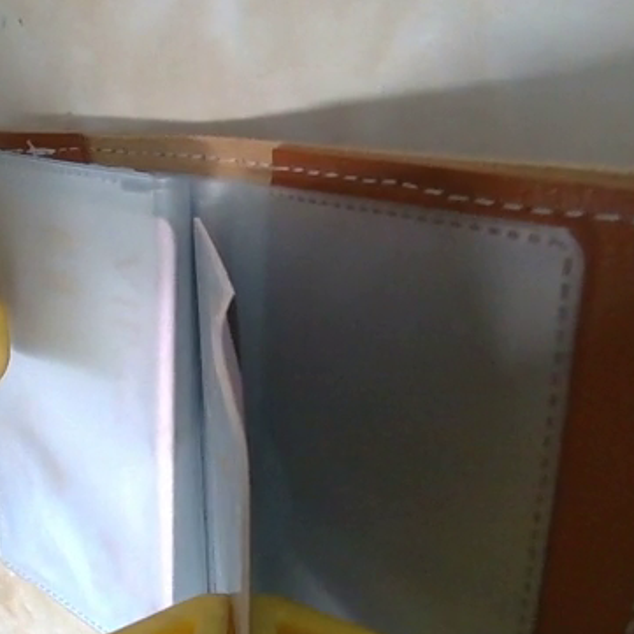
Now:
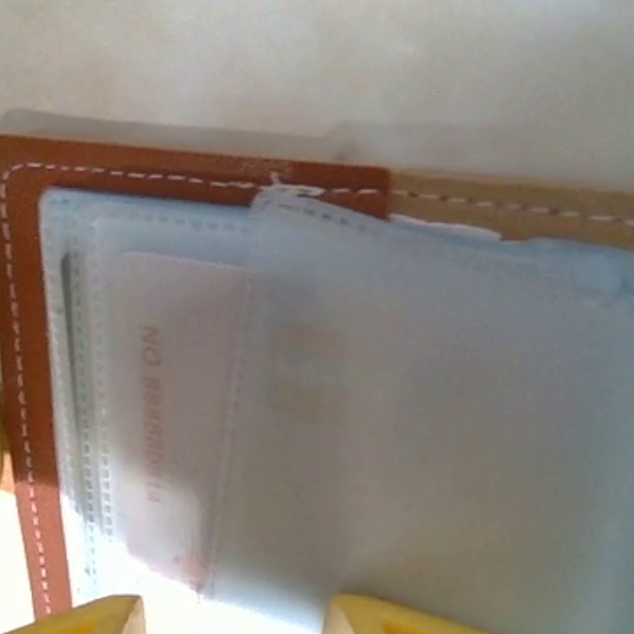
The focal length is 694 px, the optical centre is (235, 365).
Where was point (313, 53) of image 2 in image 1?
[44, 64]
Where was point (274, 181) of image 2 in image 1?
[30, 146]
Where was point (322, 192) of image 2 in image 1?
[54, 151]
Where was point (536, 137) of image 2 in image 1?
[152, 107]
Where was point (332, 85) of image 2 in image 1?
[56, 83]
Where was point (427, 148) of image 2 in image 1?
[105, 119]
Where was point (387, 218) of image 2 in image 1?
[86, 167]
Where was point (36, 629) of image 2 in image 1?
on the gripper
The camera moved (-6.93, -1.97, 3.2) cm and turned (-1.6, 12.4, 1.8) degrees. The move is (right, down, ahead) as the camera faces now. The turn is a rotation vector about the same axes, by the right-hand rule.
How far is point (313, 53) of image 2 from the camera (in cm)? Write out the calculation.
Match in image 1: (44, 64)
Lens distortion: small
Without the rotation = (44, 64) rotated by (1.6, -12.4, -1.8) degrees = (-146, 21)
Shift in x = -146 - 313 = -459 px
Pixels from centre = -146 - 235 = -381 px
Depth = (focal length × move right - pixels from centre × move ahead) / shift = (694 × (-6.93) - (-381) × 3.2) / (-459) = (-4809.42 - (-1219.2)) / (-459) = -3590.22 / (-459) = 7.8 cm
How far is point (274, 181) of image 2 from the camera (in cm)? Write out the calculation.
Match in image 1: (30, 146)
Lens distortion: small
Without the rotation = (30, 146) rotated by (1.6, -12.4, -1.8) degrees = (-159, 112)
Shift in x = -159 - 274 = -433 px
Pixels from centre = -159 - 235 = -394 px
Depth = (focal length × move right - pixels from centre × move ahead) / shift = (694 × (-6.93) - (-394) × 3.2) / (-433) = (-4809.42 - (-1260.8)) / (-433) = -3548.62 / (-433) = 8.2 cm
